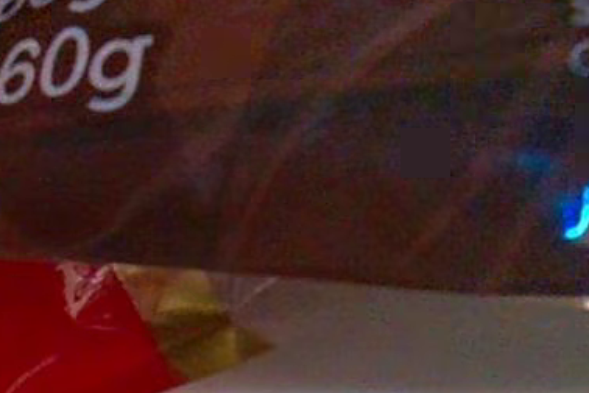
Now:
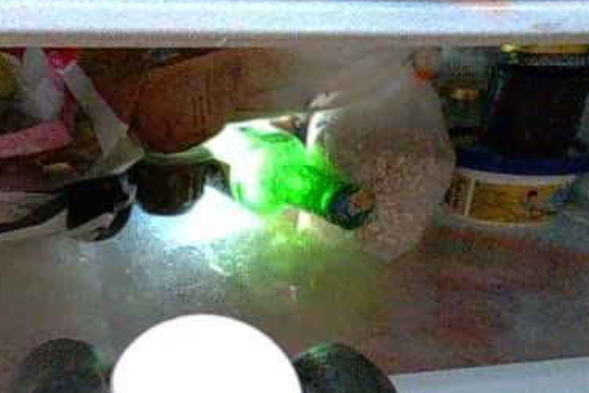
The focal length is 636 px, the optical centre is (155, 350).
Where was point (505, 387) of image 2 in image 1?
out of view
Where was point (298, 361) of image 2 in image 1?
on the gripper
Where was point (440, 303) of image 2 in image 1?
out of view
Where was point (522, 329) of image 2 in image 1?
out of view
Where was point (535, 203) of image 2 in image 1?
out of view
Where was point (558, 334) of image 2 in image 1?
out of view
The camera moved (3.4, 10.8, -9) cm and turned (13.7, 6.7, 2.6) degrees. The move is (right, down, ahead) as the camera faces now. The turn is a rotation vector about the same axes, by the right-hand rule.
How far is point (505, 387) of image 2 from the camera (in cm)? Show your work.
In image 1: out of view, so can't triangulate
Depth: about 29.2 cm
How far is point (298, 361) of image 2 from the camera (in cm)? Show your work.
In image 1: it moves with the camera, so can't triangulate
Depth: about 9.4 cm
